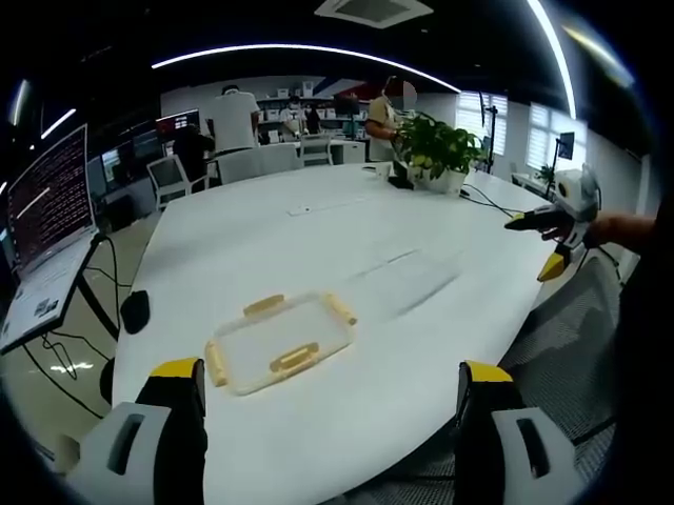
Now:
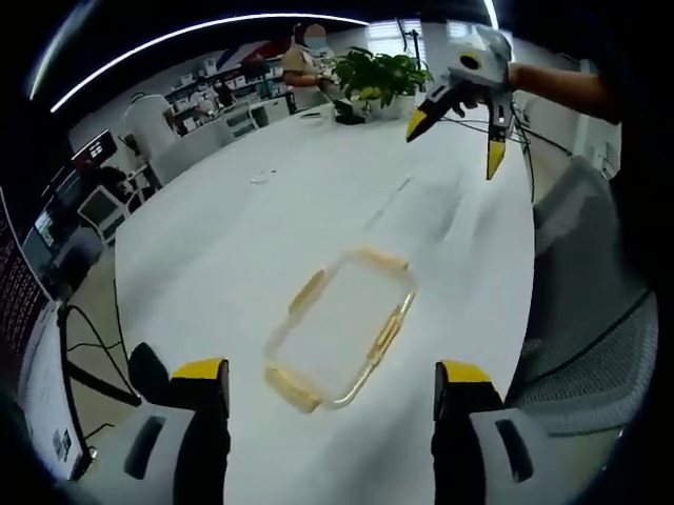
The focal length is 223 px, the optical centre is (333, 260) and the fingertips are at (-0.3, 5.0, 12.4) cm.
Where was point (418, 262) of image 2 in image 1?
[366, 324]
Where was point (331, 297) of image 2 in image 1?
[281, 319]
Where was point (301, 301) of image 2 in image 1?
[256, 311]
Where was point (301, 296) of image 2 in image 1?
[257, 306]
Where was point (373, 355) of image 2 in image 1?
[276, 369]
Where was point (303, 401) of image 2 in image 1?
[216, 376]
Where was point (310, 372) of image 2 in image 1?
[233, 361]
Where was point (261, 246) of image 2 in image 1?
[261, 264]
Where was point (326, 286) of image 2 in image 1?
[285, 311]
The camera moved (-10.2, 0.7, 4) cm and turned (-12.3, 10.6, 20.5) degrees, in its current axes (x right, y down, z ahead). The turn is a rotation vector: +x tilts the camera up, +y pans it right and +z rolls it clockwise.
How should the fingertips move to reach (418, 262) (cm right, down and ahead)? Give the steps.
Match in image 1: (366, 324)
Lens distortion: small
Without the rotation = (366, 324) rotated by (12.3, -10.6, -20.5) degrees = (336, 267)
Disparity in x = 336 - 418 = -82 px
Pixels from centre = 336 - 333 = 3 px
Depth = (focal length × move right - pixels from centre × move ahead) / disparity = (223 × (-10.2) - 3 × 4) / (-82) = (-2274.6 - 12) / (-82) = -2286.6 / (-82) = 27.9 cm
Right of the camera ≈ 11.2 cm
Down from the camera ≈ 0.3 cm
From the fingertips = (right, down, depth) - fingertips = (11.2, 0.3, 27.9) - (-0.3, 5.0, 12.4) = (11.5, -4.7, 15.5) cm
Would the fingertips close on that exact spot? no
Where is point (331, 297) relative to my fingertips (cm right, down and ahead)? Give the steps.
Match in image 1: (281, 319)
Lens distortion: small
Without the rotation = (281, 319) rotated by (12.3, -10.6, -20.5) degrees = (255, 294)
Disparity in x = 255 - 331 = -76 px
Pixels from centre = 255 - 333 = -78 px
Depth = (focal length × move right - pixels from centre × move ahead) / disparity = (223 × (-10.2) - (-78) × 4) / (-76) = (-2274.6 - (-312)) / (-76) = -1962.6 / (-76) = 25.8 cm
Right of the camera = (x - centre x) × depth / focal length = (331 - 333) × 25.8 / 223 = -0.2 cm
Down from the camera = (y - centre y) × depth / focal length = (297 - 260) × 25.8 / 223 = 4.3 cm
From the fingertips = (right, down, depth) - fingertips = (-0.2, 4.3, 25.8) - (-0.3, 5.0, 12.4) = (0.1, -0.7, 13.4) cm
Would the fingertips close on that exact spot? no
